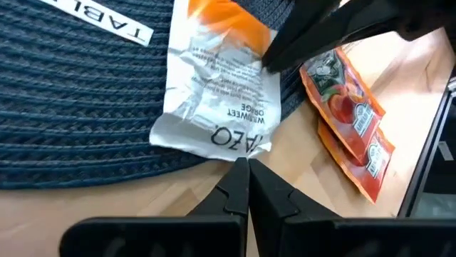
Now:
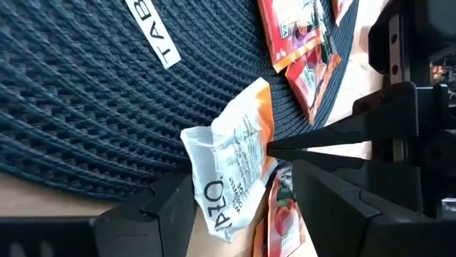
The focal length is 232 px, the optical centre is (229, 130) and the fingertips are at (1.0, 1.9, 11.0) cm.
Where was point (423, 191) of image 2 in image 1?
out of view
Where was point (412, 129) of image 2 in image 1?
out of view
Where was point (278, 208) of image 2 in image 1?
[328, 101]
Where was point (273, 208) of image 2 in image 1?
[323, 104]
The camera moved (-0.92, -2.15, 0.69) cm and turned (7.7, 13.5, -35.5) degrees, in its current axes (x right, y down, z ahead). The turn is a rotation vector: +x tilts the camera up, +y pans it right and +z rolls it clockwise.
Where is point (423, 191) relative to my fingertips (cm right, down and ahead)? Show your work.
Same point in image 1: out of view, so can't triangulate
Depth ~ 12.1 cm
Right of the camera ~ 10.3 cm
Down from the camera ~ 3.2 cm
Offset = (right, down, depth) - fingertips = (10.3, 3.2, 12.1) - (1.0, 1.9, 11.0) = (9.3, 1.3, 1.1) cm
Between the fingers? no
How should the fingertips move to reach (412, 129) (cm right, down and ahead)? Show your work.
Same point in image 1: out of view, so can't triangulate
Depth ~ 11.6 cm
Right of the camera ~ 9.3 cm
Down from the camera ~ 0.0 cm
Offset = (right, down, depth) - fingertips = (9.3, 0.0, 11.6) - (1.0, 1.9, 11.0) = (8.3, -1.9, 0.6) cm
Between the fingers? no
